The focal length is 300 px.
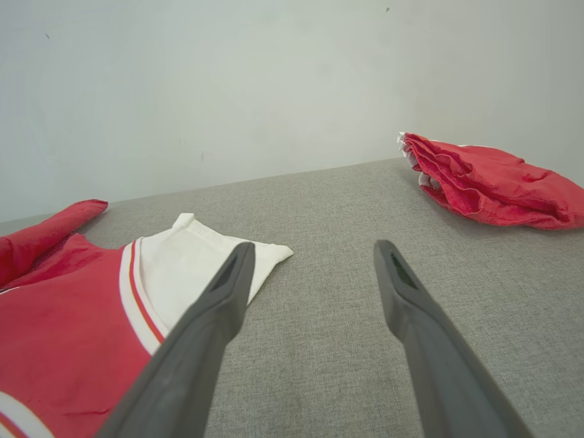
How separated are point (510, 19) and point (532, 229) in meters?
0.454

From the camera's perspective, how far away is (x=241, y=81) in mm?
537

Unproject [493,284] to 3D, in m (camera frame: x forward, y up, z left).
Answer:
(0.203, -0.048, -0.147)

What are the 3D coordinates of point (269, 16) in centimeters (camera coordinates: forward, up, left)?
(48.7, 33.1, 3.6)

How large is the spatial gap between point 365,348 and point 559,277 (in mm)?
159

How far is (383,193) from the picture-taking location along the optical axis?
1.103 feet

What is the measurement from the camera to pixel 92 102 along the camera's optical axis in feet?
1.829

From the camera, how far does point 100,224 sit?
381mm

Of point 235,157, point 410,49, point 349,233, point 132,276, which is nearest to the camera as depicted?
point 132,276

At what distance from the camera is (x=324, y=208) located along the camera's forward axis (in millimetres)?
324

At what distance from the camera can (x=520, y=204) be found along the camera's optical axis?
9.41 inches

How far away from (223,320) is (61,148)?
684 mm

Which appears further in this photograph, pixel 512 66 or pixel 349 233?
pixel 512 66

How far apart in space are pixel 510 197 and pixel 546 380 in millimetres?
147

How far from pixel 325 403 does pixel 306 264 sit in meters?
0.109

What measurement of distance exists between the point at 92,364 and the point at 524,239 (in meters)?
0.327

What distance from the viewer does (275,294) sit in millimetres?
228

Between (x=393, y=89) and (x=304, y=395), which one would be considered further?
(x=393, y=89)

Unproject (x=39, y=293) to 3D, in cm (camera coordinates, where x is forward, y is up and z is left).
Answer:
(22.1, -5.2, 17.7)

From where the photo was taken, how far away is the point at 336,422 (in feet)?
0.500

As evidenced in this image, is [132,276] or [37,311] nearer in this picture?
[37,311]

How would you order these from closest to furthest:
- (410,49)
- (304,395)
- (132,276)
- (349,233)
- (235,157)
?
(304,395), (132,276), (349,233), (410,49), (235,157)

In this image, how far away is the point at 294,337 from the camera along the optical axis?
0.196m
